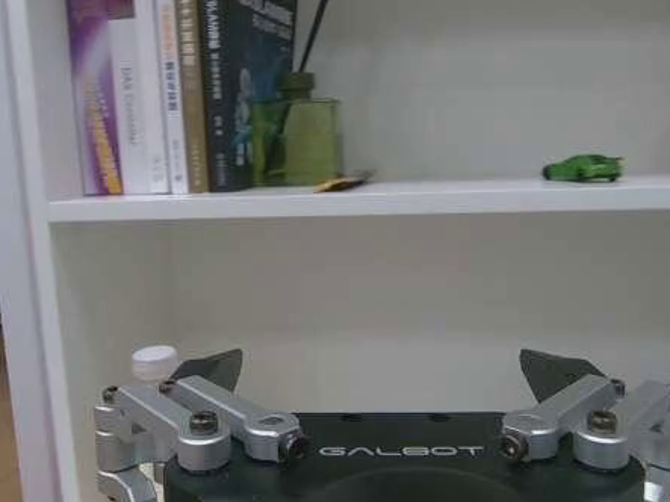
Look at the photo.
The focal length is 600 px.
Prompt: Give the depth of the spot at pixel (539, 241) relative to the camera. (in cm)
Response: 70.5 cm

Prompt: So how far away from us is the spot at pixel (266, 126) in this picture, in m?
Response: 0.614 m

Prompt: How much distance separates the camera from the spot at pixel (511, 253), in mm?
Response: 713 mm

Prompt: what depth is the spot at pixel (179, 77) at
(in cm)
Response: 55.4 cm

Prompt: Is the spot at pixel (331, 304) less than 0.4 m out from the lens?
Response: no

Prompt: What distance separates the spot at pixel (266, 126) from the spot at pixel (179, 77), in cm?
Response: 10.2 cm

